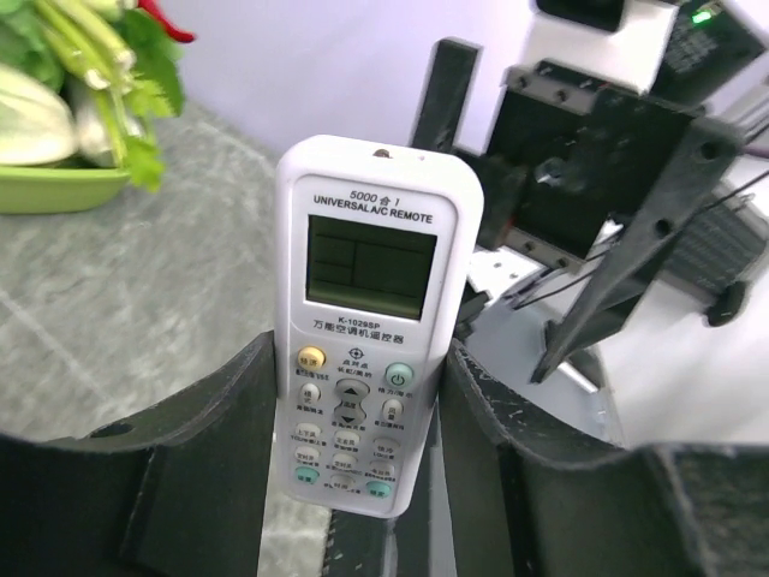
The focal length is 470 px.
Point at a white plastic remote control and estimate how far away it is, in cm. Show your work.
Position in the image: (377, 221)
Edge pixels: (325, 505), (387, 145)
Apparent size = √((387 - 325)² + (505 - 145)²) = 365 px
Physical size ≈ 7.9 cm
Distance from the camera = focal length · physical size / apparent size = 470 · 7.9 / 365 = 10.2 cm
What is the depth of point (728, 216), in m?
0.747
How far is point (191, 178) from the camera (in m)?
0.583
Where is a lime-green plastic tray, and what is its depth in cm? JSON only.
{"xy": [30, 191], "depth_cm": 38.7}
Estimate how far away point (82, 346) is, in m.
0.393
